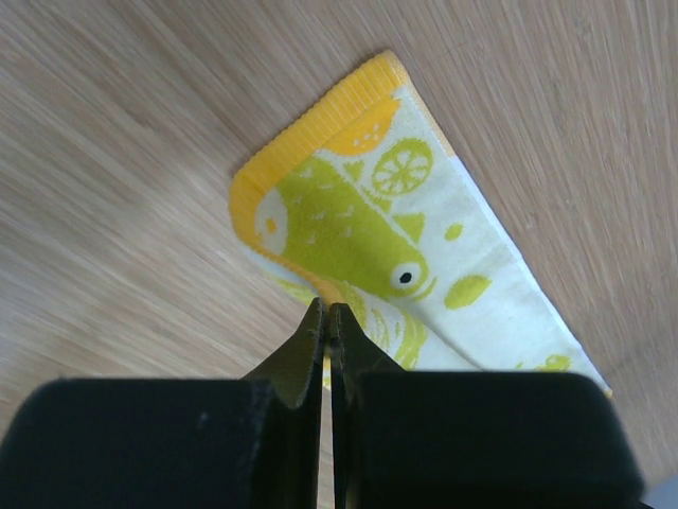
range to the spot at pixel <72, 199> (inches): 7.8
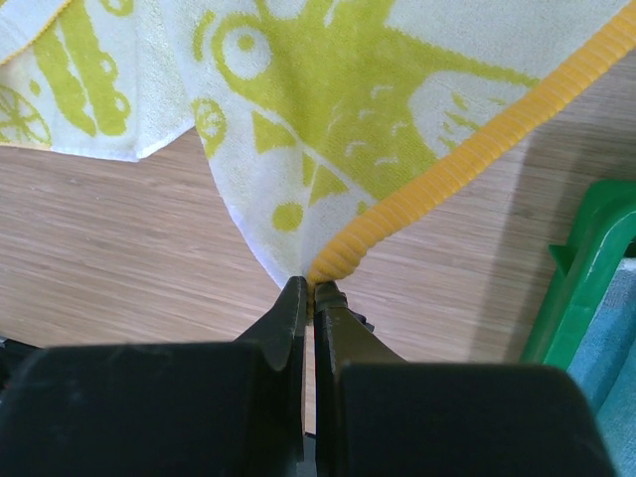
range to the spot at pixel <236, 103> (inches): 8.0
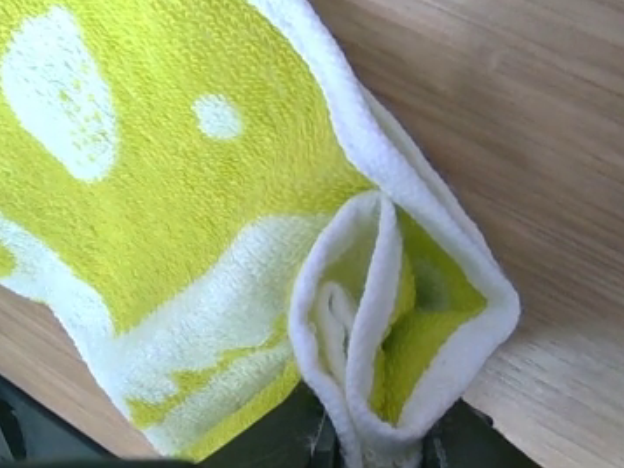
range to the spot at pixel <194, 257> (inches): 6.2
